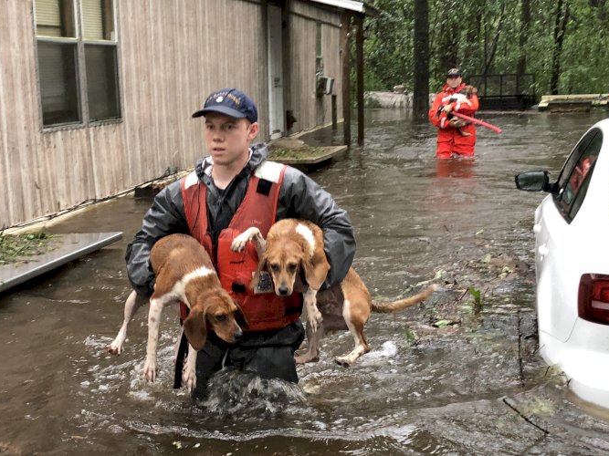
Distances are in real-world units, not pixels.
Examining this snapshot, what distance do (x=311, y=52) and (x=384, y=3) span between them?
631 inches

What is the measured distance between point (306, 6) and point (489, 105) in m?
13.2

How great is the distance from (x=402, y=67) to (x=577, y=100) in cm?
1205

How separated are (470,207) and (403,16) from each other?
29193 millimetres

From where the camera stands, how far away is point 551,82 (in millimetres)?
36668

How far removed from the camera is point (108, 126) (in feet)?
35.5

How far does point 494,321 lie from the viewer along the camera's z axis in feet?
19.8

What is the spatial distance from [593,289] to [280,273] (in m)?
1.38

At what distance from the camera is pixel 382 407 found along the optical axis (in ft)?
14.9

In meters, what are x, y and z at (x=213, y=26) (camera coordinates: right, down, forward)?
(-1.67, -3.69, 14.51)

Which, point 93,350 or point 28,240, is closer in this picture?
point 93,350

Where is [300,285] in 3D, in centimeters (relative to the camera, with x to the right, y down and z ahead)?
(-2, 28, 379)

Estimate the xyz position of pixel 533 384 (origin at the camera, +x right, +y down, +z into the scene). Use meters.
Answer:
(1.33, 0.91, 4.62)

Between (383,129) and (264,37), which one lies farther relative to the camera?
(383,129)

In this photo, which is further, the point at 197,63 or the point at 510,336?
the point at 197,63

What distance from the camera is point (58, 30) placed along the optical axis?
9.79 m

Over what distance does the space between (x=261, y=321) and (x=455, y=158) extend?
12529mm

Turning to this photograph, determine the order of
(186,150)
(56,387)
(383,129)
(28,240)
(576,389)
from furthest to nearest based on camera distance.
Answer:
(383,129) > (186,150) > (28,240) > (56,387) > (576,389)

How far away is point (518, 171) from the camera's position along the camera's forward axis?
14346 mm

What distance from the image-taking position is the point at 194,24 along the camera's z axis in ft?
44.3

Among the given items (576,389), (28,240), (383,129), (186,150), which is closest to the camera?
(576,389)

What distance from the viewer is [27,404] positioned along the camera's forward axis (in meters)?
4.61

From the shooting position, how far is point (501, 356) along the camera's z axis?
17.2 feet
